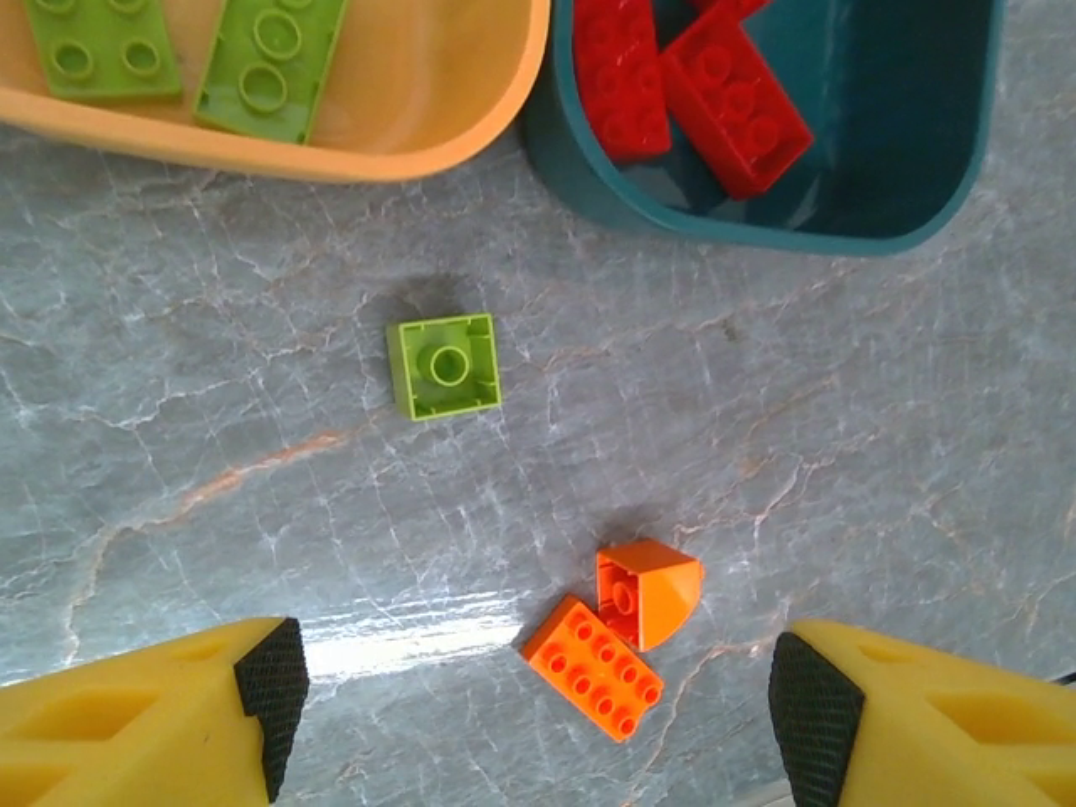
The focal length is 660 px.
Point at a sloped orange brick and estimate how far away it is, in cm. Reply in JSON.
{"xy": [651, 590], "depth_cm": 25.1}
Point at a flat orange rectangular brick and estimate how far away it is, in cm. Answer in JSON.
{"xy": [594, 669], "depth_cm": 26.9}
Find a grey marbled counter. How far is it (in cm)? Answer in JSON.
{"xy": [876, 439], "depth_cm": 34.6}
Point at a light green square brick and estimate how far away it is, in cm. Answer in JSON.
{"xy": [446, 365], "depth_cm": 22.0}
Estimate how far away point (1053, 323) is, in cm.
40.9
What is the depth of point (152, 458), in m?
0.20
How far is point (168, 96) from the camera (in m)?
0.18
